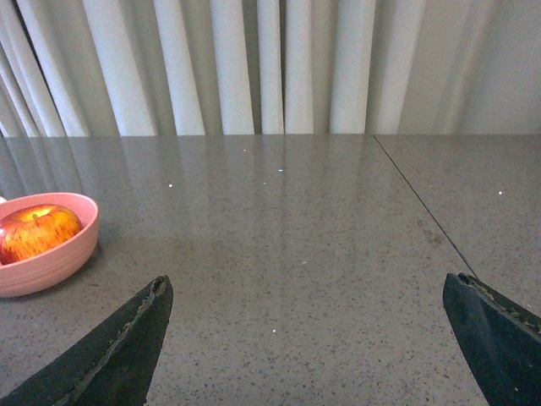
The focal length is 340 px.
Taken left-right from the claw, the apple is located 213 mm left.
The bowl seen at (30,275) is located 253 mm from the end effector's fingertips.
Along the gripper's pointing direction, the apple lies ahead of the fingertips by 161 mm.
